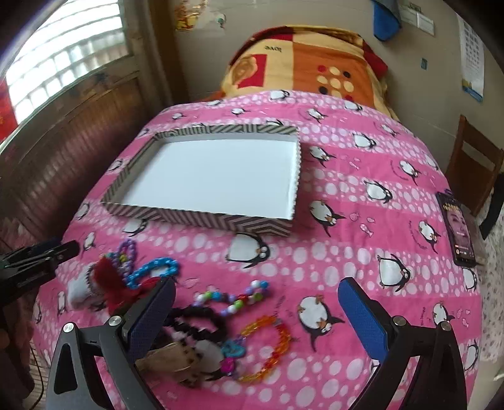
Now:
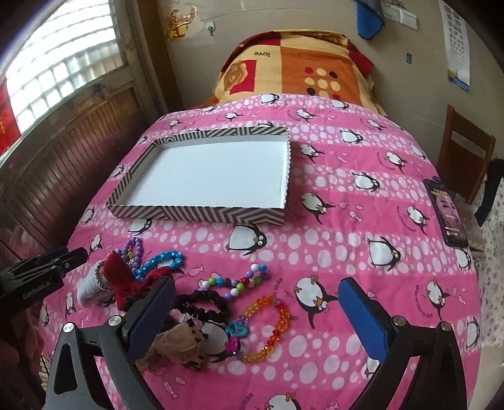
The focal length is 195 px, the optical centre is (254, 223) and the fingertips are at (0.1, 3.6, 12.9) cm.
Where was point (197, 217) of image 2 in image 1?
[196, 222]
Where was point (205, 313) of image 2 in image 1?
[199, 333]
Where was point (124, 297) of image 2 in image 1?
[115, 305]
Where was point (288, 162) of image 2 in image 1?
[298, 166]
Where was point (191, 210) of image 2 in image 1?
[189, 214]
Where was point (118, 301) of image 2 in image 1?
[109, 307]
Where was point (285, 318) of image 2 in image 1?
[286, 339]
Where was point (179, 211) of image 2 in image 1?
[177, 215]
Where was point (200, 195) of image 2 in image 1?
[200, 197]
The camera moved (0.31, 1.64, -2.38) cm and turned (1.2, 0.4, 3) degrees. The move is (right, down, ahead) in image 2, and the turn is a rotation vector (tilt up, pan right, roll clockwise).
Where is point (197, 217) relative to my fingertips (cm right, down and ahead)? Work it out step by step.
In image 1: (196, 222)
Lens distortion: small
Corrected for the turn = (196, 222) rotated by (-1.2, -0.4, -3) degrees = (195, 229)
Shift in y = 229 − 217 = 12 px
Pixels from centre = 229 − 223 = 6 px
Depth = (focal length × move down − pixels from centre × move ahead) / shift = (195 × 1.64 − 6 × (-2.38)) / 12 = (319.8 − (-14.28)) / 12 = 334.08 / 12 = 27.8 cm
Right of the camera ≈ -8.3 cm
Down from the camera ≈ -0.8 cm
From the fingertips = (right, down, depth) − fingertips = (-8.3, -0.8, 27.8) − (0.1, 3.6, 12.9) = (-8.4, -4.4, 14.9) cm
If I closed now, would that point be between the fingertips? no
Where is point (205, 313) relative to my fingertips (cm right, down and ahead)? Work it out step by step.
In image 1: (199, 333)
Lens distortion: too large to triangulate
Depth by eye ≈ 17.6 cm
Right of the camera ≈ -4.9 cm
Down from the camera ≈ 9.0 cm
From the fingertips = (right, down, depth) − fingertips = (-4.9, 9.0, 17.6) − (0.1, 3.6, 12.9) = (-5.0, 5.4, 4.7) cm
If I closed now, would that point be between the fingertips? no
